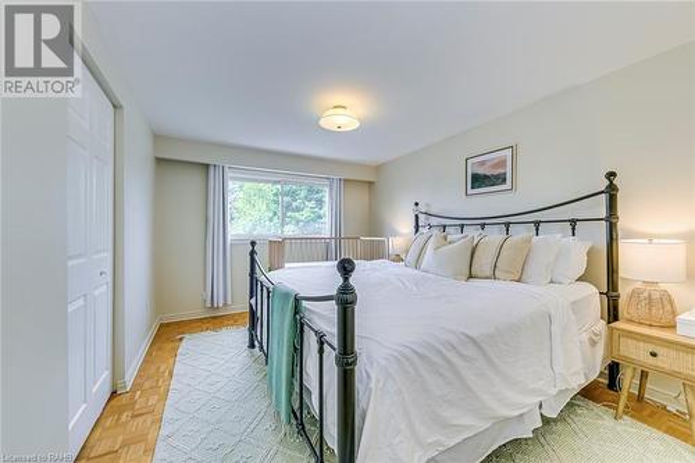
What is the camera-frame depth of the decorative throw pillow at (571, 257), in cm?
217.8
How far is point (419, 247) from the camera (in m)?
3.078
